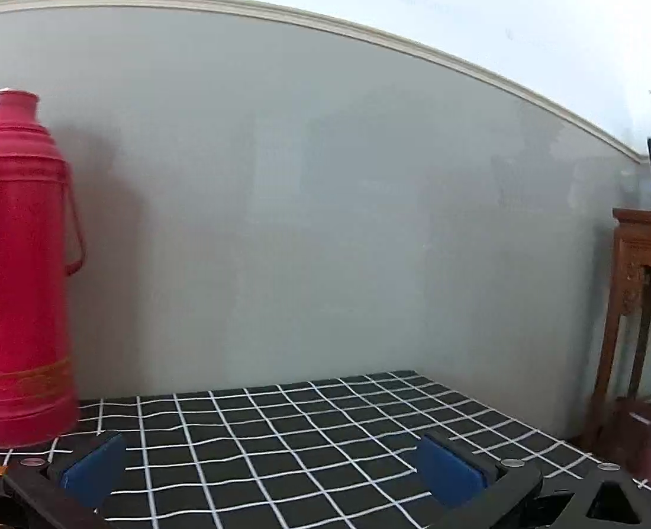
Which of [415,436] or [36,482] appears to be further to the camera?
[415,436]

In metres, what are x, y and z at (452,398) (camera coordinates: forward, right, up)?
(0.563, 0.175, -0.175)

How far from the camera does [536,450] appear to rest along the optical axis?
15.92 inches

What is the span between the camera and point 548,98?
2.770 ft

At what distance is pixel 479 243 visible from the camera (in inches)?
29.84

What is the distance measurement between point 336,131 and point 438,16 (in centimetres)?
36.0

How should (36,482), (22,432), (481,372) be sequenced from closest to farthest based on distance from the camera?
(36,482) < (22,432) < (481,372)

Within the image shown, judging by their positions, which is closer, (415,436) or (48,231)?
(48,231)

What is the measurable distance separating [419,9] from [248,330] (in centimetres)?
64.1

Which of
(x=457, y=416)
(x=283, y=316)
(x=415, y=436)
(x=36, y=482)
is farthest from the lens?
(x=283, y=316)

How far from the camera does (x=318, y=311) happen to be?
0.62 meters

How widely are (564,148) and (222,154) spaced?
75.4 centimetres

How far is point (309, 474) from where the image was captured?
35.4 centimetres

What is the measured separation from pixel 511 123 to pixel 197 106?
592mm

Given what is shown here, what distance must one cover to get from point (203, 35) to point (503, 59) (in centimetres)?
60.8

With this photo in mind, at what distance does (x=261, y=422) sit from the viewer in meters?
0.46

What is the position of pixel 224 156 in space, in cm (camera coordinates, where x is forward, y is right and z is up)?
(55.9, -12.9, 14.3)

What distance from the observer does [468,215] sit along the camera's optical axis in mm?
744

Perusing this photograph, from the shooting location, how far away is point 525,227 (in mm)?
816

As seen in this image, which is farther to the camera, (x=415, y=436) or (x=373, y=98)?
(x=373, y=98)

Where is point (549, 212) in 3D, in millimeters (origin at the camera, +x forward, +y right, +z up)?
(852, 475, 122)

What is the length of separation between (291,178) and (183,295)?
8.42 inches

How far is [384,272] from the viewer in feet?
2.20
